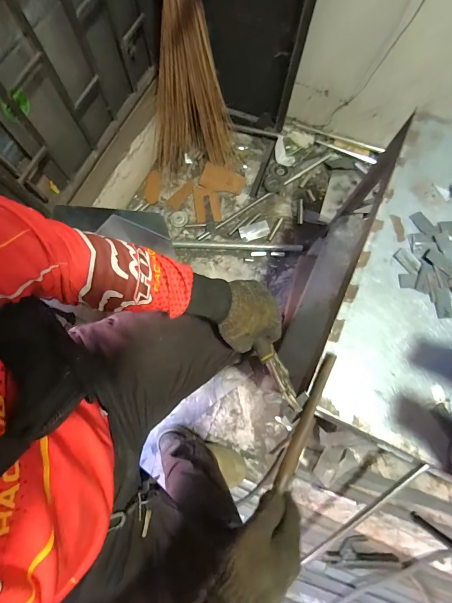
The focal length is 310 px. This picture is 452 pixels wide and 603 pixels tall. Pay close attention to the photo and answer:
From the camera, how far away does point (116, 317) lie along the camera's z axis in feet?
1.722

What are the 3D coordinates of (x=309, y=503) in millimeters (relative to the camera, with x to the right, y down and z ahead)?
(234, 560, 900)

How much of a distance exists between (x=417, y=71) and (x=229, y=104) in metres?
0.574

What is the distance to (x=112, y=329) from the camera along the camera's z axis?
501mm

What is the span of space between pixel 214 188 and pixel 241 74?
36.2 cm

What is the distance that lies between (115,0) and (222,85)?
371 mm

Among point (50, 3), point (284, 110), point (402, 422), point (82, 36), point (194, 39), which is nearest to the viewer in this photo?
point (402, 422)

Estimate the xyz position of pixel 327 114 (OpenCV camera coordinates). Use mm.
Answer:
(367, -680, 1073)

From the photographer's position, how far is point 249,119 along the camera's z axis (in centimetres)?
107.1

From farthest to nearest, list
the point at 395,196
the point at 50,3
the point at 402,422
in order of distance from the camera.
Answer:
the point at 50,3 > the point at 395,196 > the point at 402,422

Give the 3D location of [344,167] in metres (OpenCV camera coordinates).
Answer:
(0.439, -0.499, 1.108)

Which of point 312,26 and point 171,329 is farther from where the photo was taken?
point 312,26

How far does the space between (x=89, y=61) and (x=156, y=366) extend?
31.21 inches

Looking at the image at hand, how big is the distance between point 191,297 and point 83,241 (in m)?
0.144

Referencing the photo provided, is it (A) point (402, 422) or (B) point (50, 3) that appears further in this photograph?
(B) point (50, 3)

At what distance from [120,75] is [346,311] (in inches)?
35.43

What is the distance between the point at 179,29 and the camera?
2.553ft

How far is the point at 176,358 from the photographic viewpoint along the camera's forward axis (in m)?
0.514

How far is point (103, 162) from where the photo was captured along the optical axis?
90.4 cm

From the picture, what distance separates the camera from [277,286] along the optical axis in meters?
1.032

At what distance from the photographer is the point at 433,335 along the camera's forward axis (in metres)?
0.483

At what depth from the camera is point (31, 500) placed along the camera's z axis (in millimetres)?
253
